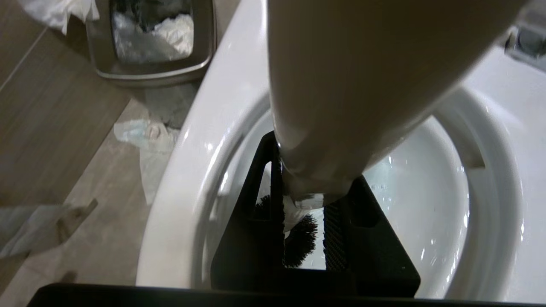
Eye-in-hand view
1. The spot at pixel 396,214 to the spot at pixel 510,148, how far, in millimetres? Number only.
166
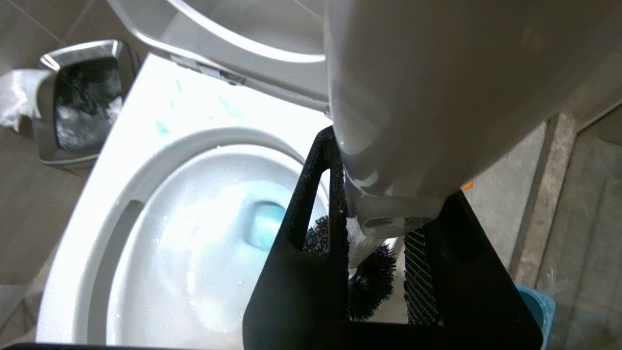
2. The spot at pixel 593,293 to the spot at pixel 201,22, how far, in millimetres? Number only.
878
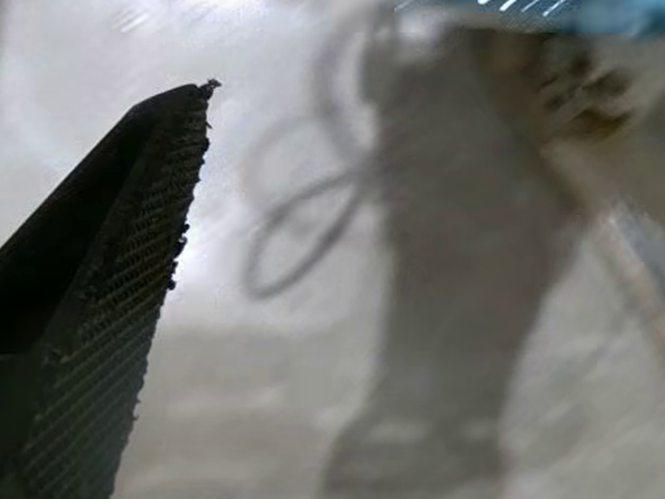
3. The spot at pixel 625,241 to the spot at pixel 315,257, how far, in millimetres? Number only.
168
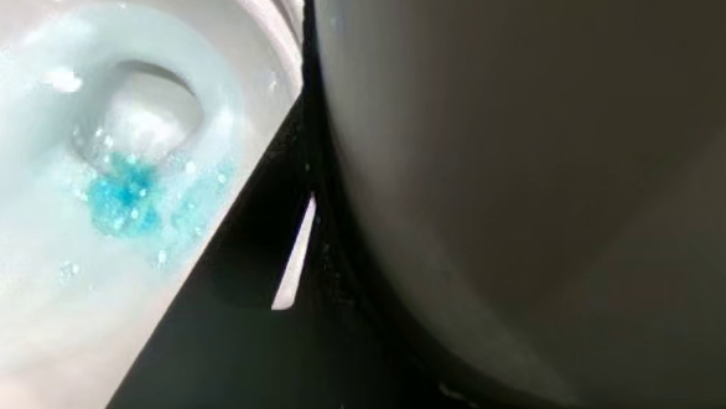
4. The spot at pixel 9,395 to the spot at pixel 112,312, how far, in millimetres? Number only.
68
